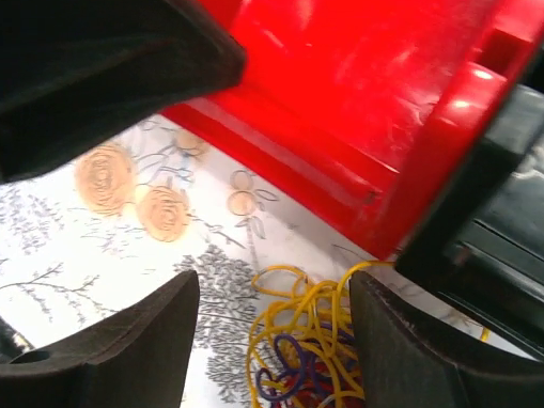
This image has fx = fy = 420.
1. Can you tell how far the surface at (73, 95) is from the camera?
The surface at (73, 95) appears at a camera distance of 4.2 inches.
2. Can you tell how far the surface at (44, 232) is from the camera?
The surface at (44, 232) appears at a camera distance of 9.2 inches.
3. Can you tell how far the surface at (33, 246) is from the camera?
The surface at (33, 246) appears at a camera distance of 9.4 inches.
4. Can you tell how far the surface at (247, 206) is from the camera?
The surface at (247, 206) appears at a camera distance of 7.4 inches.
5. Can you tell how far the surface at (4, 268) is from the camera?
The surface at (4, 268) appears at a camera distance of 9.8 inches.
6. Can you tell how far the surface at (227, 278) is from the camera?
The surface at (227, 278) appears at a camera distance of 7.5 inches.
